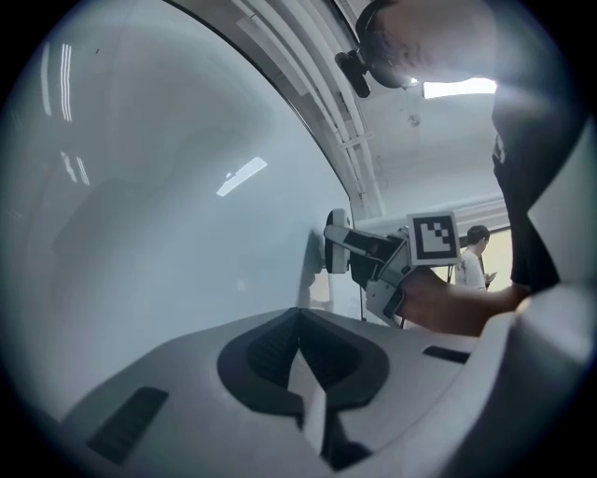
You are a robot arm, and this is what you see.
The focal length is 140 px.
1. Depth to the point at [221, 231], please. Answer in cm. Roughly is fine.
11cm
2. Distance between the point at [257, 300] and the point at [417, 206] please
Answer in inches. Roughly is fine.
100in
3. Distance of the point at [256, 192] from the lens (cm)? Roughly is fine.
15cm
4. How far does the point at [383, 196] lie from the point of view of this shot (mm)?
2093mm
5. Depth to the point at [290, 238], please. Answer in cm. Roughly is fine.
20cm
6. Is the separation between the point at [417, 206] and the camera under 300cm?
yes
